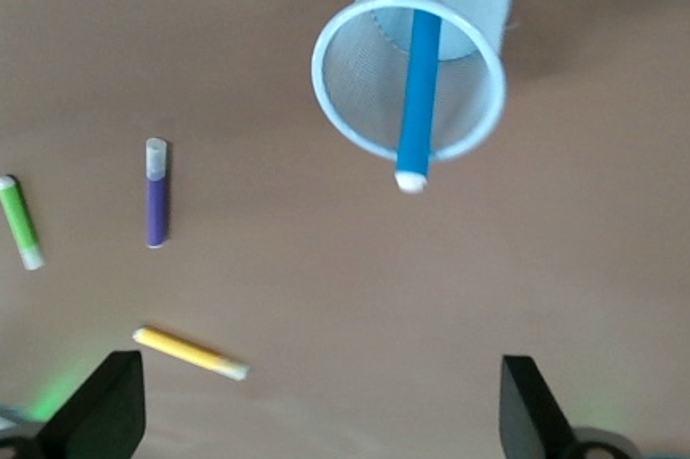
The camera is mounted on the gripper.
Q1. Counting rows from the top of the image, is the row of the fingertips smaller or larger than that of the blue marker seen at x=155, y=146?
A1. The row number is larger for the fingertips.

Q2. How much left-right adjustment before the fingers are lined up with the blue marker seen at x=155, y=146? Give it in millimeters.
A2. Maybe 158 mm to the left.

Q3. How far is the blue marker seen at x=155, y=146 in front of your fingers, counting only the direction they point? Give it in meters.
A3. Still 0.335 m.

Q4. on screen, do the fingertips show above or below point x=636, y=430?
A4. The fingertips appear above point x=636, y=430 in the shot.

